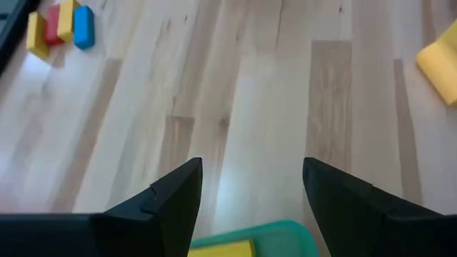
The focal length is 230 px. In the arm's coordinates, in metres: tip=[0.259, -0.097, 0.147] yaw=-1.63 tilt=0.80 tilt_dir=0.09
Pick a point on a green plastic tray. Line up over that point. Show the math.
Green plastic tray: pixel (286, 230)
Going straight down, the gripper lands at: (261, 208)
Error right in the image ≈ 0.023 m
Error up in the image ≈ -0.021 m
Image right, in the arm's axes = (cos(yaw), sin(yaw)) = (cos(-1.63), sin(-1.63)) = (-0.059, -0.998)
Image up, in the arm's axes = (-sin(yaw), cos(yaw)) = (0.998, -0.059)
Move = error right * image right + error up * image up = 0.023 * (-0.059, -0.998) + (-0.021) * (0.998, -0.059) = (-0.022, -0.022) m
New position = tip + move = (0.259, -0.097) + (-0.022, -0.022) = (0.237, -0.119) m
Distance to move = sqrt((-0.022)^2 + (-0.022)^2) = 0.031 m
Already lined up (within 0.02 m)? 0.031 >= 0.02, so no
